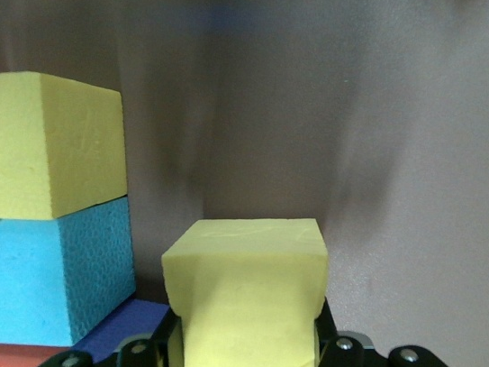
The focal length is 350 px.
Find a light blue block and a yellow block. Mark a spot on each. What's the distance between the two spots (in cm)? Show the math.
Light blue block: pixel (58, 273), depth ≈ 14.8 cm
Yellow block: pixel (54, 162), depth ≈ 14.2 cm
Gap in the image plane ≈ 4.7 cm
Depth gap = 14.8 - 14.2 = 0.6 cm
Distance = √(gap in the image plane² + depth gap²) = √(4.7² + 0.6²) = 4.7 cm
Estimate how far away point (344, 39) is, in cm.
18.0
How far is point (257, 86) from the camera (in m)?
0.187
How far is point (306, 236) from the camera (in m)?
0.151
